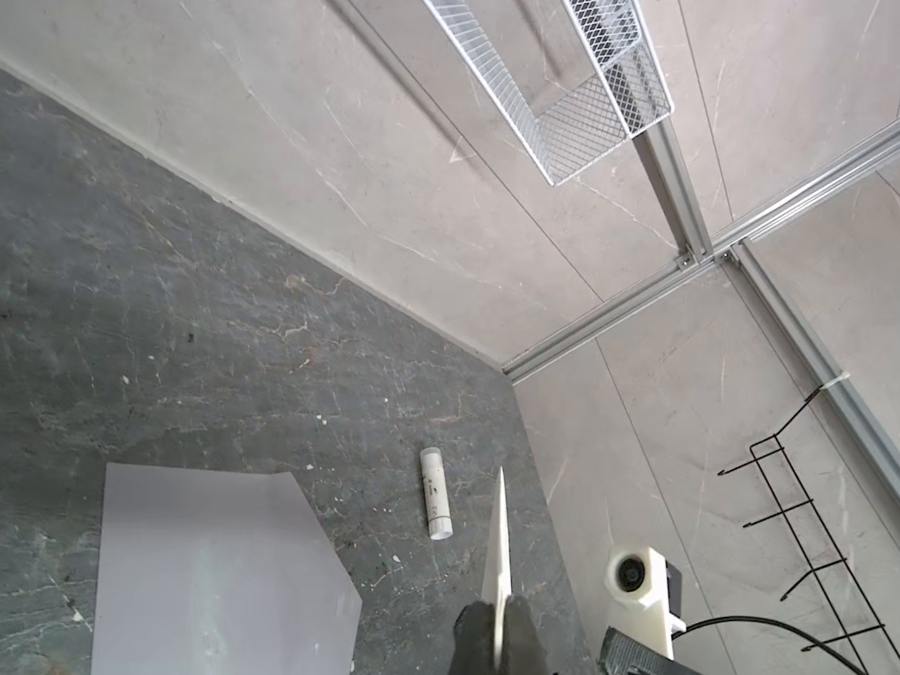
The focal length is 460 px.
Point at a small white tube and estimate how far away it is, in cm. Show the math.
Position in the image: (436, 495)
Edge pixels: (428, 447), (442, 539)
Size in the image = √((442 − 428)² + (539 − 447)²) = 93 px
True size ≈ 10.1 cm
Depth = focal length × true size ÷ size in the image = 460 × 10.1 ÷ 93 = 50.0 cm
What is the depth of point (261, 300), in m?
0.466
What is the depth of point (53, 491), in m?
0.266
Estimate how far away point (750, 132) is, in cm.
64.4
